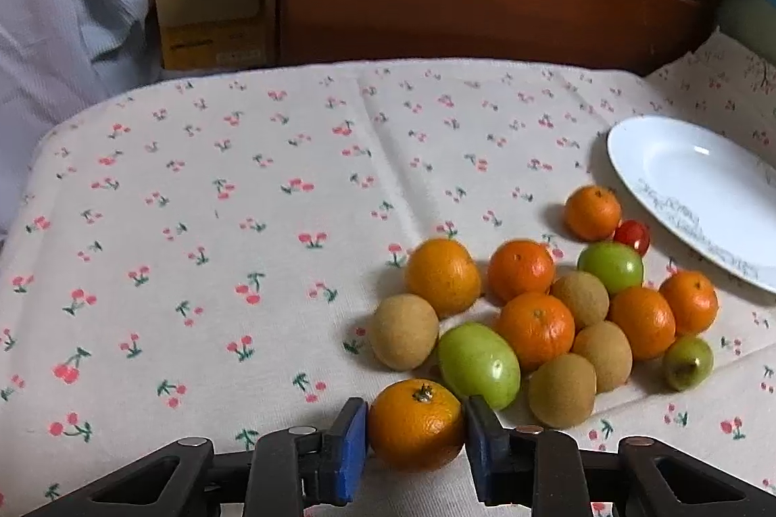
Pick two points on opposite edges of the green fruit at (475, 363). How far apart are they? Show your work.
Real size ≈ 3.5 cm
Edge pixels: (445, 333), (513, 400)
Size in pixels = √((513 − 445)² + (400 − 333)²) = 95 px
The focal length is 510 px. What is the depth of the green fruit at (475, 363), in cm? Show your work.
Depth = focal length × real size ÷ size in pixels = 510 × 3.5 ÷ 95 = 18.8 cm
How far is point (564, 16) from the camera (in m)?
0.417
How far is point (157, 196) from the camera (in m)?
0.247
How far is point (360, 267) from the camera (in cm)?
23.0
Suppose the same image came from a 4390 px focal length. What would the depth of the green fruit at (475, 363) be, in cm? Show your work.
Depth = focal length × real size ÷ size in pixels = 4390 × 3.5 ÷ 95 = 161.7 cm
